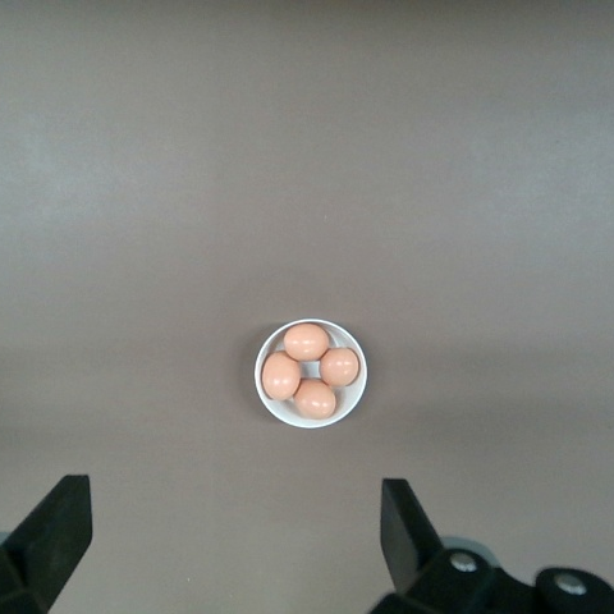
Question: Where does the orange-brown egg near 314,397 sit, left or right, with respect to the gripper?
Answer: right

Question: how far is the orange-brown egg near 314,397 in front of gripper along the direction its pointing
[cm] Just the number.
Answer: 36.8

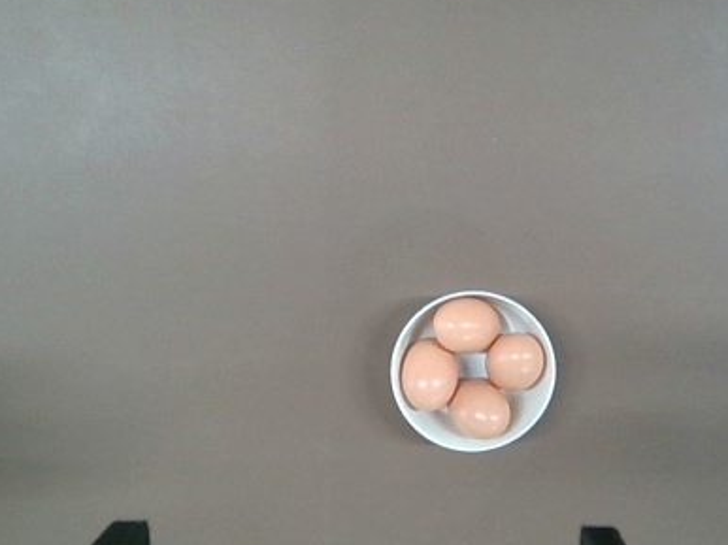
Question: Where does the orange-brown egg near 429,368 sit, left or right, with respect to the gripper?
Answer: right

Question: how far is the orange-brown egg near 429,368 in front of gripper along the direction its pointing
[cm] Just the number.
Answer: 37.0

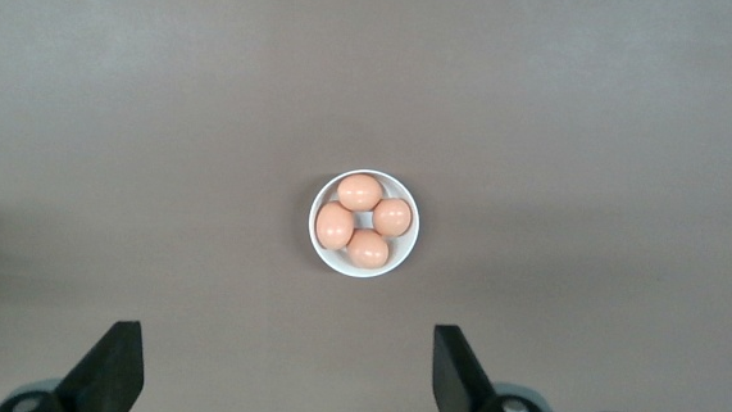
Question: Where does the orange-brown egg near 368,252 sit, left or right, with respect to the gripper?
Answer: right

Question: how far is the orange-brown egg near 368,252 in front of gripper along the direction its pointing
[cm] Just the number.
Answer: 37.6

